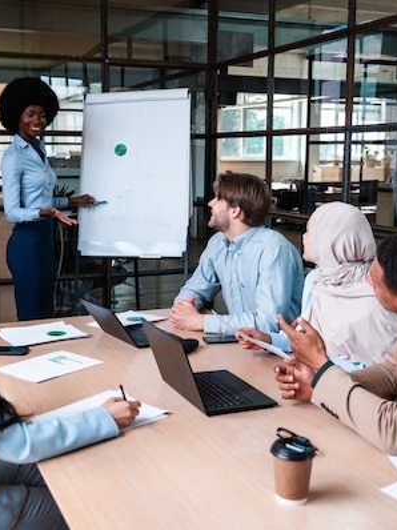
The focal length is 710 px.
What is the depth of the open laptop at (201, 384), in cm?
184.7
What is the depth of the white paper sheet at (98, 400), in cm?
177.3
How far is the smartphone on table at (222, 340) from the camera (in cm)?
244.5
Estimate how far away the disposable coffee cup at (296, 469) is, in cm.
128.0
